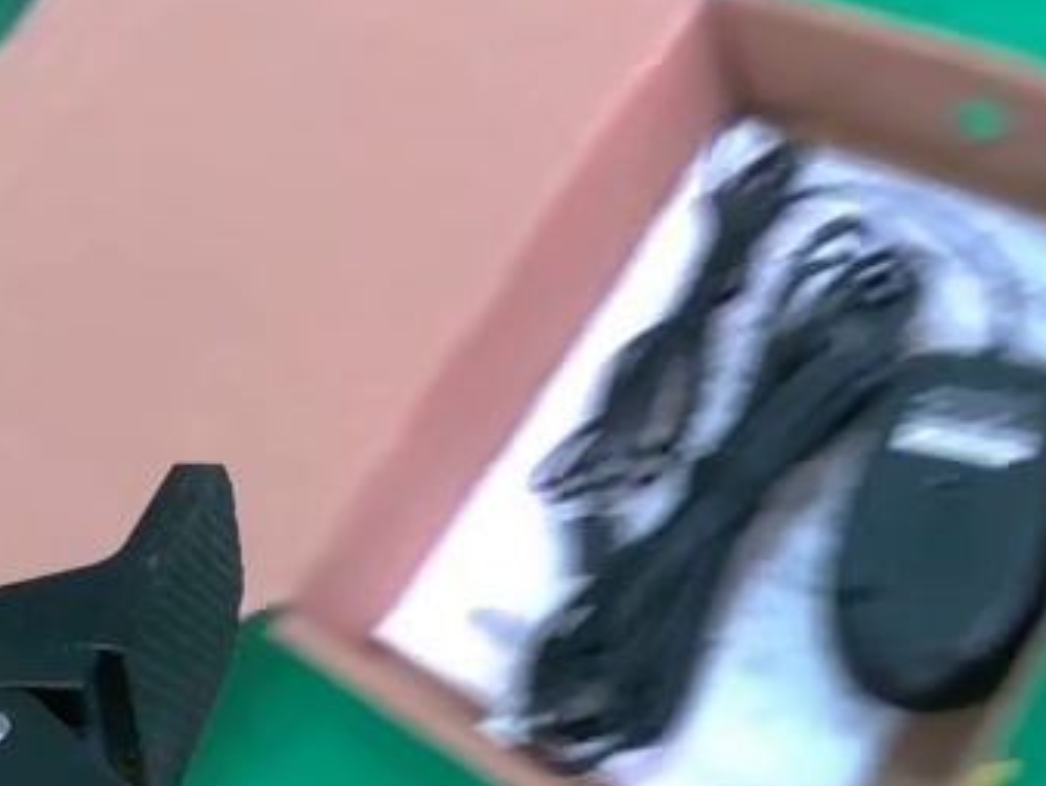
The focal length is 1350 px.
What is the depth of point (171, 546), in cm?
13.6
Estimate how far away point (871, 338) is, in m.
0.401
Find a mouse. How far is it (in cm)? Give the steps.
Location: (967, 496)
Endpoints: (914, 711), (999, 353)
Span in pixels = sqrt((999 - 914)^2 + (711 - 353)^2) = 368 px
Real span ≈ 10.0 cm
Depth = focal length * real span / span in pixels = 1350 * 10.0 / 368 = 36.7 cm
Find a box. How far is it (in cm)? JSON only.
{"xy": [236, 242], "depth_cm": 41.5}
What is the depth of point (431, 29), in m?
0.434
